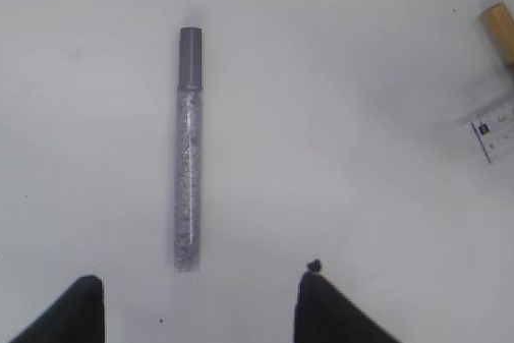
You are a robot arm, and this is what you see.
the silver glitter pen aperture needed: 1.4 cm
the silver glitter pen real-world length: 12.8 cm
the silver glitter pen camera distance: 26.2 cm
